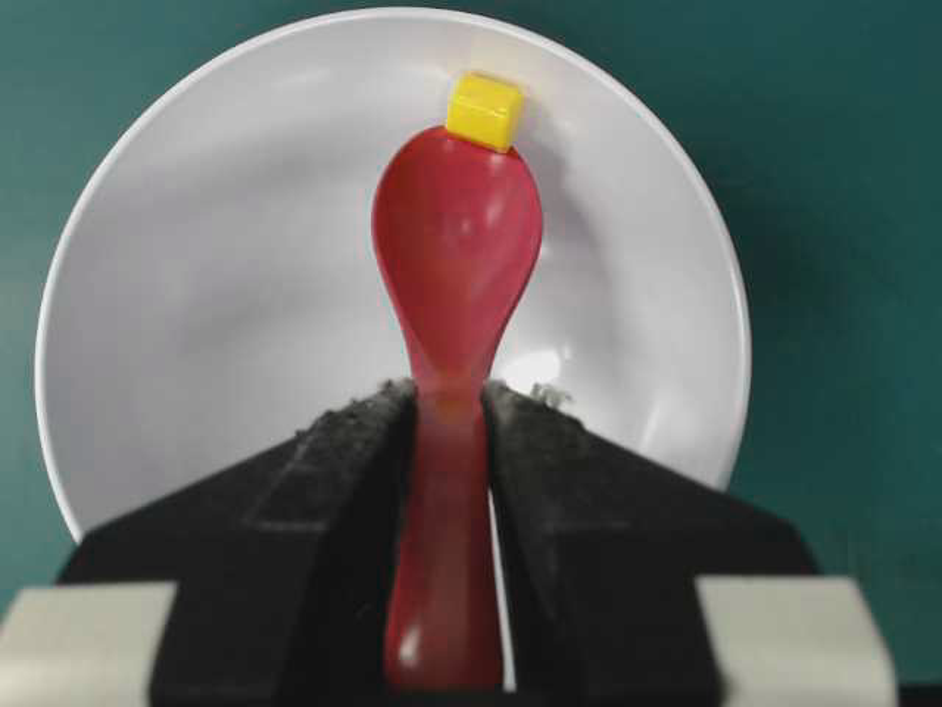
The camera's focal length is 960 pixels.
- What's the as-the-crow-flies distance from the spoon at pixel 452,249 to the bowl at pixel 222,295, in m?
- 0.078 m.
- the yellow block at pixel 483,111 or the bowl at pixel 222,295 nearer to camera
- The yellow block.
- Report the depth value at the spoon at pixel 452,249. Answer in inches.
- 7.5 in.
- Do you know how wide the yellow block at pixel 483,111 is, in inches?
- 0.6 in.
